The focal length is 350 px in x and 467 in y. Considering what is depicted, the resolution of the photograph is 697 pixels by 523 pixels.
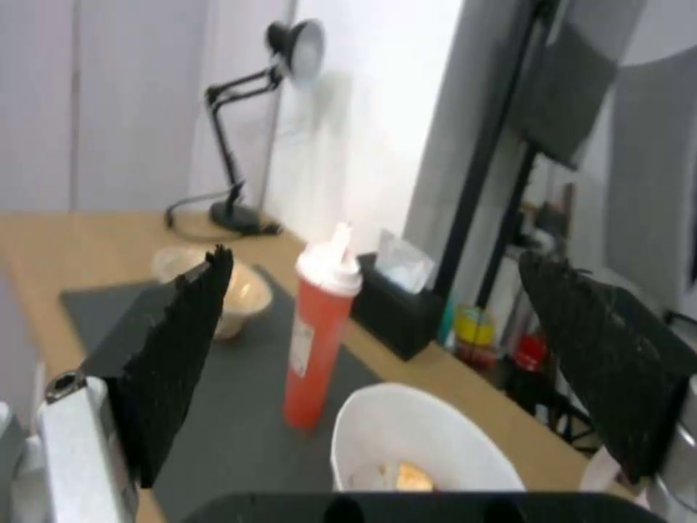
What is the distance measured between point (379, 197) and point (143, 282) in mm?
574

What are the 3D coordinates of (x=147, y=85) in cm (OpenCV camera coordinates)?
(-68.0, -44.1, 117.9)

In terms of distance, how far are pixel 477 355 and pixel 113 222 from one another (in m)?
0.991

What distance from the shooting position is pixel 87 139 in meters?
1.094

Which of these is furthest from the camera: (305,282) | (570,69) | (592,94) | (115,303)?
(592,94)

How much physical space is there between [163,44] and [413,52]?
0.856 m

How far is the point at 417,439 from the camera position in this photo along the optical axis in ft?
1.592

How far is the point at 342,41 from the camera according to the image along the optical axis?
99.4cm

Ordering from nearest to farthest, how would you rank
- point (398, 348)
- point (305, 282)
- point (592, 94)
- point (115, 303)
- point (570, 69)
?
point (305, 282) → point (115, 303) → point (398, 348) → point (570, 69) → point (592, 94)

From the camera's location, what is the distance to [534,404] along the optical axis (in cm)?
215.3

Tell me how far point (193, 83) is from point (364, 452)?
1.225m

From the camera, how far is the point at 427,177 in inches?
35.85

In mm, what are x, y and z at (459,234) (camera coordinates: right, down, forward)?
(290, -50, 933)

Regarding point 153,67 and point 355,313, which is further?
point 153,67

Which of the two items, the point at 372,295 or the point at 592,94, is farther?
the point at 592,94

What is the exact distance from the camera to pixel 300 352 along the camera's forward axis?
459mm

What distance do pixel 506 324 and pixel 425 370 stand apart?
55.14 inches

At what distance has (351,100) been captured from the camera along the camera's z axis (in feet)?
3.240

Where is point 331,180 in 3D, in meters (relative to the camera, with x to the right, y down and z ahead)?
(-0.054, -0.177, 1.046)

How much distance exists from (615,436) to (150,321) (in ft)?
0.376

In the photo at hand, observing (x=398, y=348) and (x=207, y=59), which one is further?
(x=207, y=59)

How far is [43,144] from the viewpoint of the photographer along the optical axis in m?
1.008

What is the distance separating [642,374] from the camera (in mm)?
78
